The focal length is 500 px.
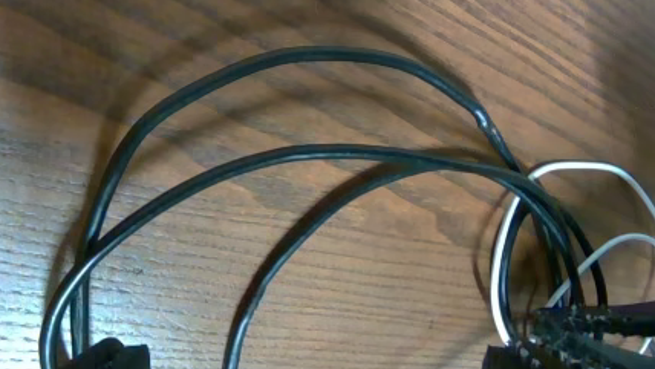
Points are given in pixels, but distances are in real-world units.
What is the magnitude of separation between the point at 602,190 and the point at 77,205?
241 millimetres

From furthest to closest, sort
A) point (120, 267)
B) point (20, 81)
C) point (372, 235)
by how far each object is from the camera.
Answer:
point (372, 235), point (120, 267), point (20, 81)

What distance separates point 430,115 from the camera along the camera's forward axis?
19.5cm

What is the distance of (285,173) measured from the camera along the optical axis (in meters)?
0.170

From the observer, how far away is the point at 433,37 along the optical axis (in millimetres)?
188

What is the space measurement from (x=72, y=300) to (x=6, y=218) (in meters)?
0.030

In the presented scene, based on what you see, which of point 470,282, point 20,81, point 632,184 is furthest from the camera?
point 632,184

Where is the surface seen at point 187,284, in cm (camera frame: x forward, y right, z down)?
(16.1, -4.6, 3.3)

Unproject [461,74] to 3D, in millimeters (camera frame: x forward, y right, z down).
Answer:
(198, 53, -43)

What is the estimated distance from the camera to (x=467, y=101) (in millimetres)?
198

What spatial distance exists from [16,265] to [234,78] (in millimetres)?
83

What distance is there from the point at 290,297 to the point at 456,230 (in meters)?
0.079

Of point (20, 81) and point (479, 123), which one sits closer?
point (20, 81)

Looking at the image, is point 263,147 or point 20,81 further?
point 263,147

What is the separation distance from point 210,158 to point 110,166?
30mm

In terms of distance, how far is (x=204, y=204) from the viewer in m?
0.159

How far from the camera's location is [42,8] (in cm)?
12.9

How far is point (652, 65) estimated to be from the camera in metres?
0.254

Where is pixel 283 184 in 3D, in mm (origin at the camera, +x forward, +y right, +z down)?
(171, -15, 0)

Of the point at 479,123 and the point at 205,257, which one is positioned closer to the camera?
the point at 205,257

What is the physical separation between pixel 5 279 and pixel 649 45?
0.959 ft

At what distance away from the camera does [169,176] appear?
0.499ft

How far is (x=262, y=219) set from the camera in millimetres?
170
